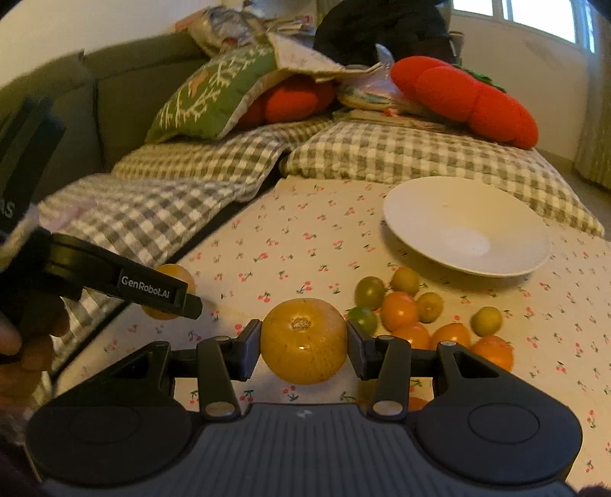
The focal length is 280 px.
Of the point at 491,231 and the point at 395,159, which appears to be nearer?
the point at 491,231

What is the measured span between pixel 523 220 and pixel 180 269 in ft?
1.274

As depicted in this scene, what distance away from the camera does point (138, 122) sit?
67.8 centimetres

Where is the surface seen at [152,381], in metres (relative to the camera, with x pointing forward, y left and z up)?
(0.063, 0.040, -0.032)

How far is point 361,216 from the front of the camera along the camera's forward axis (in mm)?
377

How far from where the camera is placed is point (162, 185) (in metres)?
0.401

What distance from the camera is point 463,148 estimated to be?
399 millimetres

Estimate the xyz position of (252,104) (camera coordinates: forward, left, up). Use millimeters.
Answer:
(562, 113, 346)

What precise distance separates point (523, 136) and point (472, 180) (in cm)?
25.0

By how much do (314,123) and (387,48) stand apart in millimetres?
662

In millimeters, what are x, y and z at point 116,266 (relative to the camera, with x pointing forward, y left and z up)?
(112, 87, -3)

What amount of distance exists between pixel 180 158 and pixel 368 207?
15.86 inches

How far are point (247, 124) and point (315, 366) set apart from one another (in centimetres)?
59.0

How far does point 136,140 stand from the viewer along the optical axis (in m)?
0.683

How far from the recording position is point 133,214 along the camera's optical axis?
32.9 centimetres

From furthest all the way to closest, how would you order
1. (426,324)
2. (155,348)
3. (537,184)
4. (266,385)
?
(537,184)
(426,324)
(266,385)
(155,348)

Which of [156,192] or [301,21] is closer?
[156,192]

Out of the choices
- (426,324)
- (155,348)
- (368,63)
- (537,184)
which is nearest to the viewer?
(155,348)

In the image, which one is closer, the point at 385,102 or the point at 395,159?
the point at 395,159

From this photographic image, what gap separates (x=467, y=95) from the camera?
1.303 feet

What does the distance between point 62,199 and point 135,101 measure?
1.369 feet

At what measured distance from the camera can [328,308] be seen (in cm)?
13.8

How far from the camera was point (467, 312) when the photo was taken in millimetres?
232
